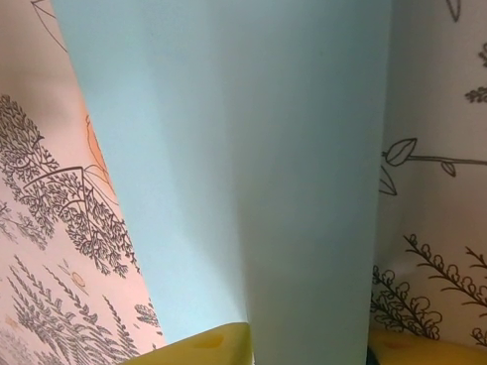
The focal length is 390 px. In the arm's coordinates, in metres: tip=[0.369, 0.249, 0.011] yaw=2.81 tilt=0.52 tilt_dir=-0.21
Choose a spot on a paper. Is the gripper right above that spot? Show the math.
Paper: at (231, 131)
Where the gripper would land: (307, 337)
Offset right in the image ≈ -0.015 m
Offset up in the image ≈ 0.050 m
Image right, in the arm's axes = (cos(yaw), sin(yaw)) = (cos(2.81), sin(2.81)) = (-0.946, 0.326)
Image up, in the arm's axes = (-sin(yaw), cos(yaw)) = (-0.326, -0.946)
Move = offset right × image right + offset up × image up = -0.015 × (-0.946, 0.326) + 0.050 × (-0.326, -0.946) = (-0.002, -0.052) m
Goal = tip + move = (0.369, 0.249) + (-0.002, -0.052) = (0.367, 0.197) m
Distance to move = √((-0.002)² + (-0.052)²) = 0.052 m
Lined up (within 0.02 m)? 0.052 ≥ 0.02, so no
